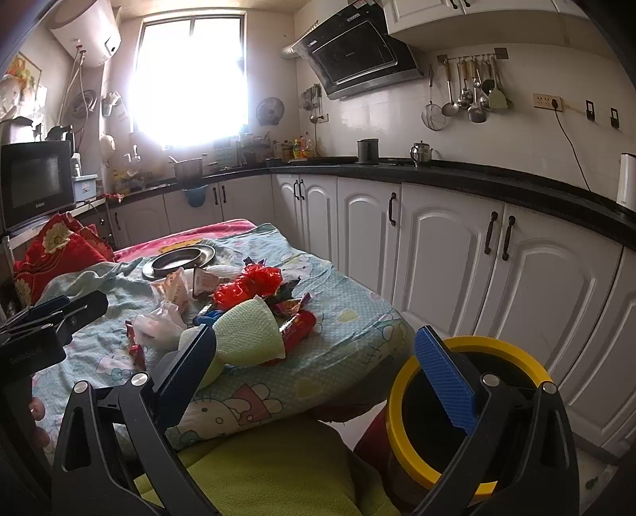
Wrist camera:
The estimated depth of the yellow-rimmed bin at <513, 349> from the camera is 284 millimeters.
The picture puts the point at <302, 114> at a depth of 2156 millimeters.
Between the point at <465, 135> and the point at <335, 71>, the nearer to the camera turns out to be the point at <465, 135>.
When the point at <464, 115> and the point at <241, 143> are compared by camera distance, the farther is the point at <241, 143>.
